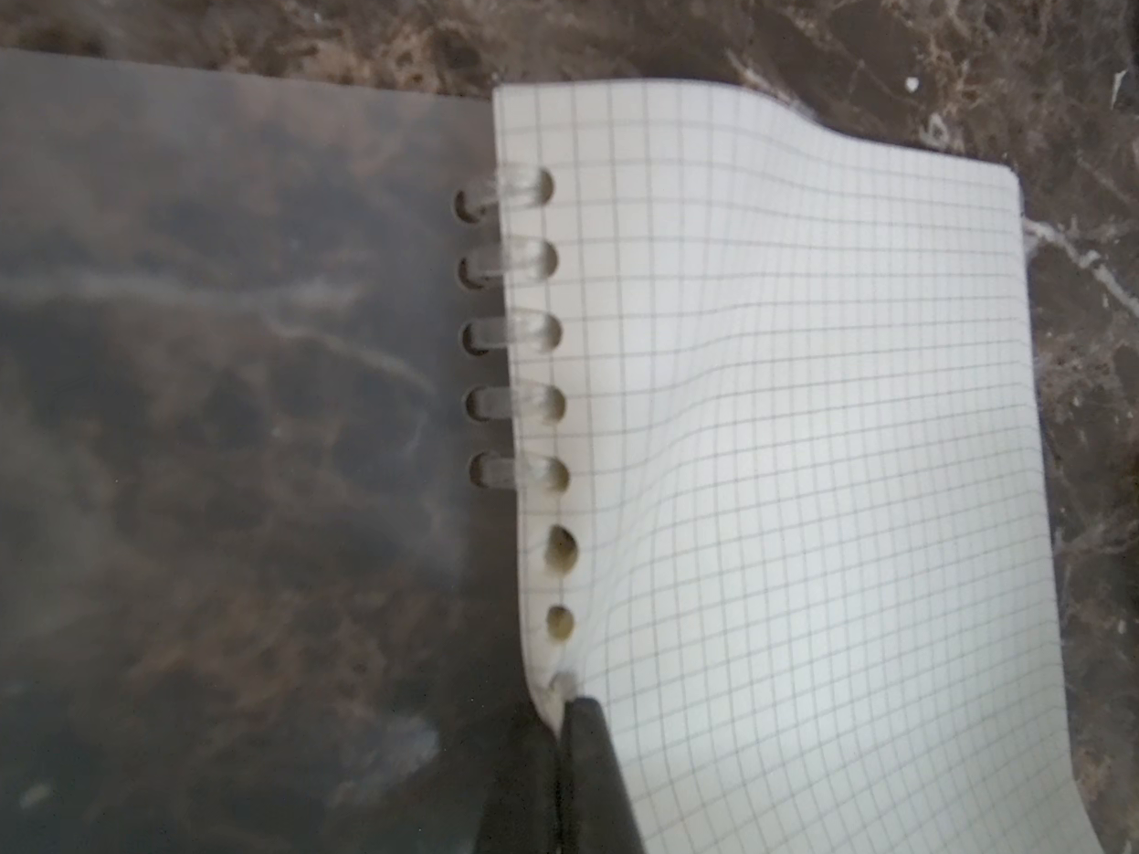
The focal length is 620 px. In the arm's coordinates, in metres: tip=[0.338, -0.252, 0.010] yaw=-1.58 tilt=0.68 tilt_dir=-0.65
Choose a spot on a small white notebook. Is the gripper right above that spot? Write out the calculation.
Small white notebook: at (804, 595)
Going straight down, the gripper lands at: (537, 717)
Offset right in the picture ≈ 0.054 m
Offset up in the picture ≈ 0.013 m
Picture right, in the arm's axes = (cos(yaw), sin(yaw)) = (cos(-1.58), sin(-1.58)) = (-0.009, -1.000)
Picture up, in the arm's axes = (-sin(yaw), cos(yaw)) = (1.000, -0.009)
Move = offset right · picture right + offset up · picture up = 0.054 · (-0.009, -1.000) + 0.013 · (1.000, -0.009) = (0.013, -0.054) m
Target = tip + move = (0.338, -0.252) + (0.013, -0.054) = (0.351, -0.306) m
Distance to move = √(0.013² + (-0.054)²) = 0.056 m
Lined up (within 0.02 m)? 0.056 ≥ 0.02, so no
